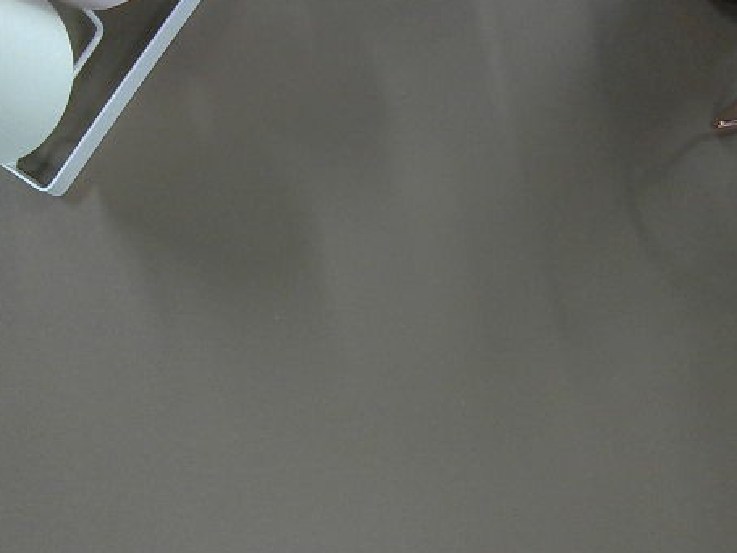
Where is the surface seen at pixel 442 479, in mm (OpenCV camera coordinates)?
(36, 98, 365)

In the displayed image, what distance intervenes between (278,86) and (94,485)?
0.22 metres

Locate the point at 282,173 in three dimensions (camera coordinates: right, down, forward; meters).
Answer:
(-0.044, -0.053, 0.385)

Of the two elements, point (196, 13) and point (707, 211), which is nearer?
point (707, 211)

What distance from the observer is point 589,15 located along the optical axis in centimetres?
37.5

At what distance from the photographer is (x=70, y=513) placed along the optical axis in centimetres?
38.2

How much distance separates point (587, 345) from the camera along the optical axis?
1.190 feet

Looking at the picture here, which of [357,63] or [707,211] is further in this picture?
[357,63]

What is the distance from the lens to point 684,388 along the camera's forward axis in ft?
1.17

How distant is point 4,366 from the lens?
0.39m

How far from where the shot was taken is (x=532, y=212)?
37.0 cm

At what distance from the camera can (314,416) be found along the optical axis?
37.4 centimetres

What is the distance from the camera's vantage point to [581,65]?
37.4 centimetres

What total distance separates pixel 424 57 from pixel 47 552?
0.31 metres

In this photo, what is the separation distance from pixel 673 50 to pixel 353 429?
24.8 centimetres

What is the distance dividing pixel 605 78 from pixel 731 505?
0.707ft

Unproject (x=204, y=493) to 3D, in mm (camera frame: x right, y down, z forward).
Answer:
(-80, 106, 376)

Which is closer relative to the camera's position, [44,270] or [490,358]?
[490,358]

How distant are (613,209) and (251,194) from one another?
18.2cm

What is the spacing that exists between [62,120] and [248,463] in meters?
0.20

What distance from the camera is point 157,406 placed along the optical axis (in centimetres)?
38.2
